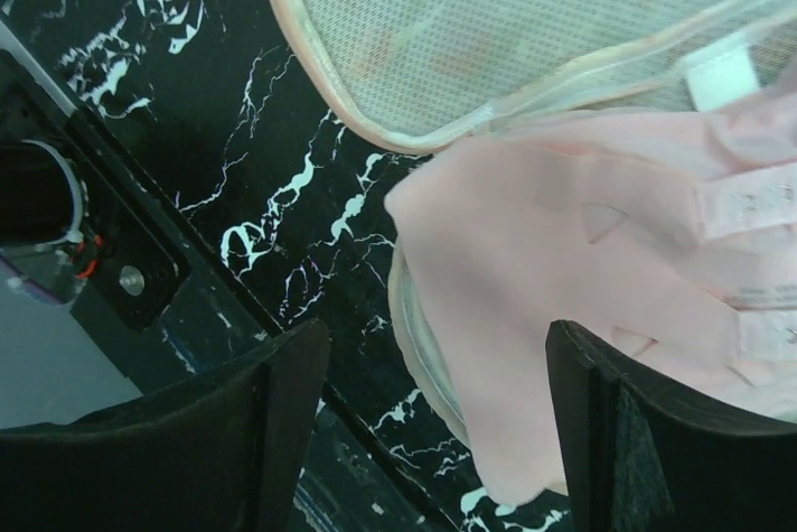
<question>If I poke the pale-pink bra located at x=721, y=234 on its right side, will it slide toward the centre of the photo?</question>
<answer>Yes</answer>
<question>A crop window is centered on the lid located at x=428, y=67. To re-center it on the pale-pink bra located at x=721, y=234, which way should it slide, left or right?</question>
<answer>Right</answer>
